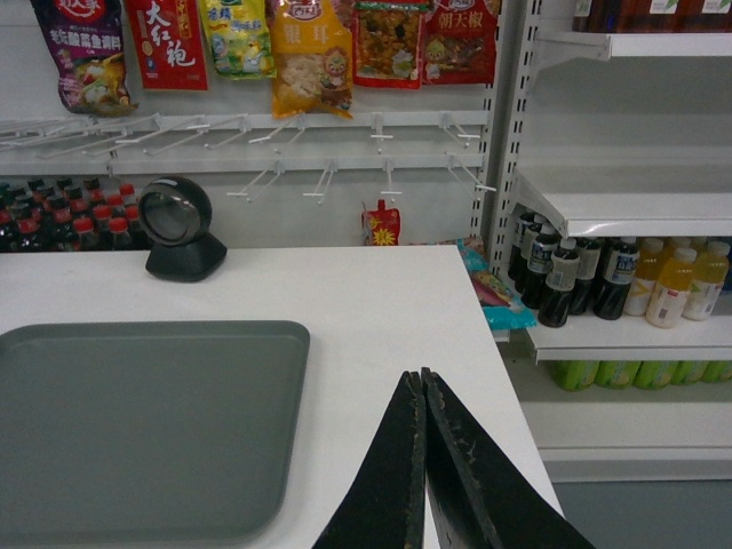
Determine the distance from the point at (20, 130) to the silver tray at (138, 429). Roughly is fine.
Around 945 millimetres.
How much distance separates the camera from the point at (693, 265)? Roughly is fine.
Around 961 millimetres.
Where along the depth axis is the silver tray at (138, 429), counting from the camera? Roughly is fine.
Around 407 millimetres.
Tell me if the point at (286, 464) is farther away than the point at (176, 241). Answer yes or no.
No.
